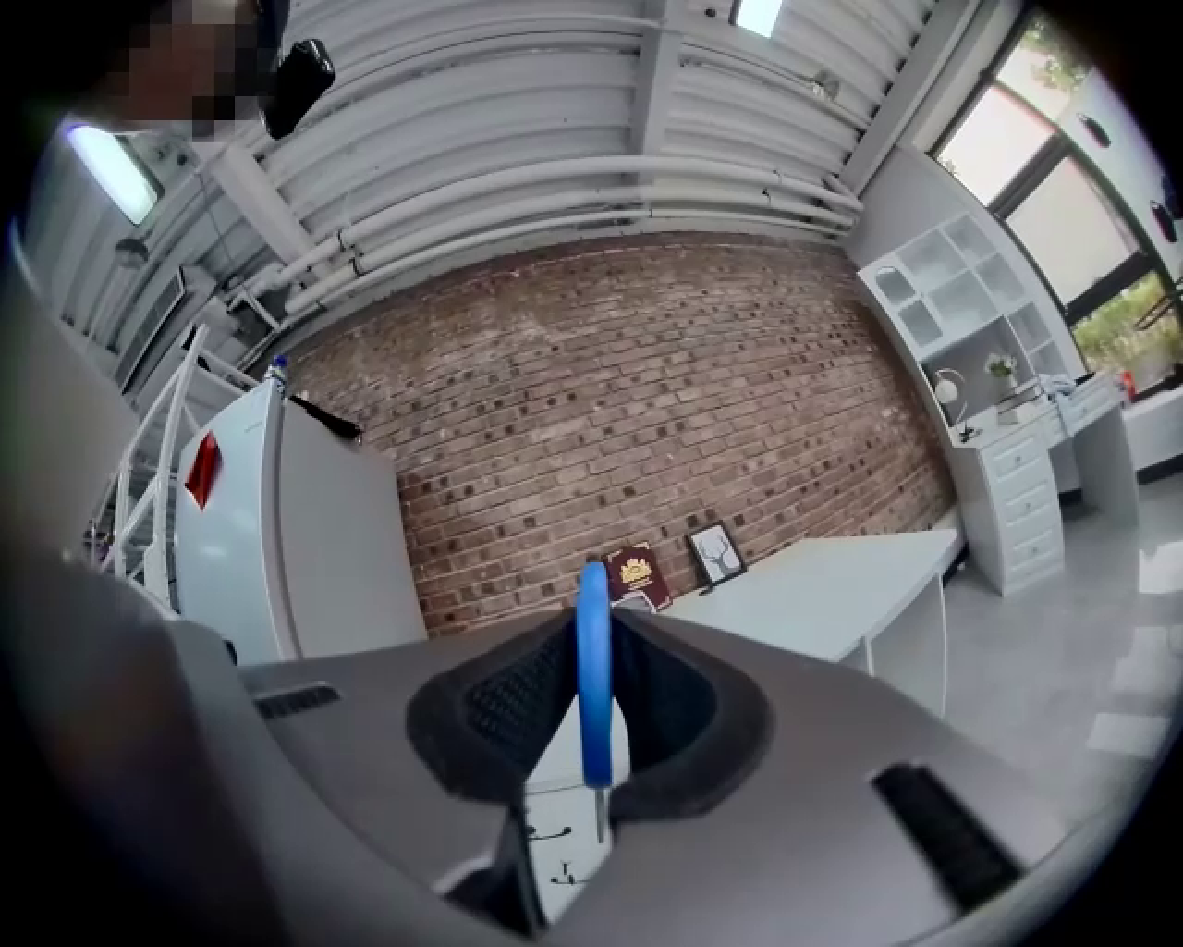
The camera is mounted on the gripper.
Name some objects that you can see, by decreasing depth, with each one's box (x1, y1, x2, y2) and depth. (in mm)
black picture frame: [686, 522, 747, 592], 876 mm
dark red book: [604, 544, 671, 610], 862 mm

